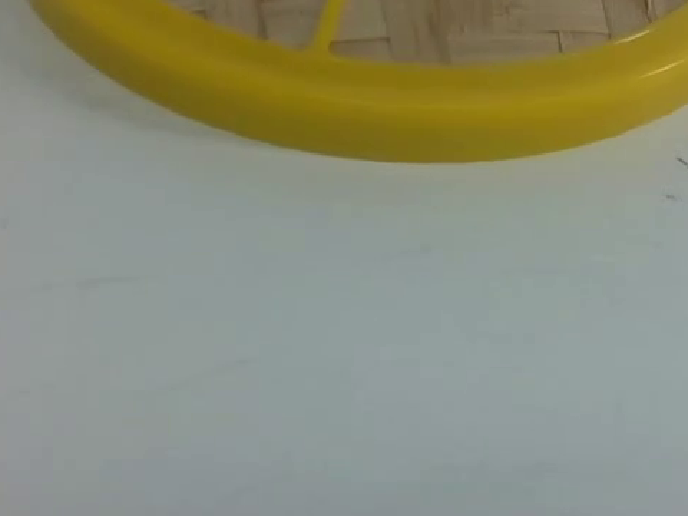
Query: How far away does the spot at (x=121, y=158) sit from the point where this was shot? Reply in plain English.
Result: The distance between the lens and the spot at (x=121, y=158) is 30.4 centimetres.
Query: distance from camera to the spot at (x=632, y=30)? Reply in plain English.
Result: The scene depth at the spot at (x=632, y=30) is 31.5 centimetres.
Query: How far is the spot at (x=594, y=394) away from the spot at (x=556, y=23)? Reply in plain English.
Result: The real-world distance between the spot at (x=594, y=394) and the spot at (x=556, y=23) is approximately 10.1 centimetres.
